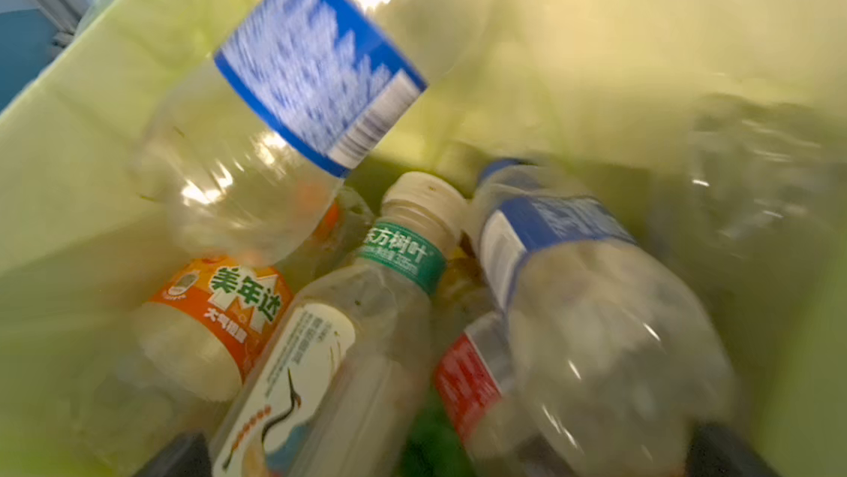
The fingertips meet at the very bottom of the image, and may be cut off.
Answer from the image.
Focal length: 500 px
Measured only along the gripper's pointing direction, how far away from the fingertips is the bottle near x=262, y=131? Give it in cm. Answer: approx. 10.5 cm
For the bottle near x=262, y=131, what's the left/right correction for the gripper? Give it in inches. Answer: 2.3 in to the left
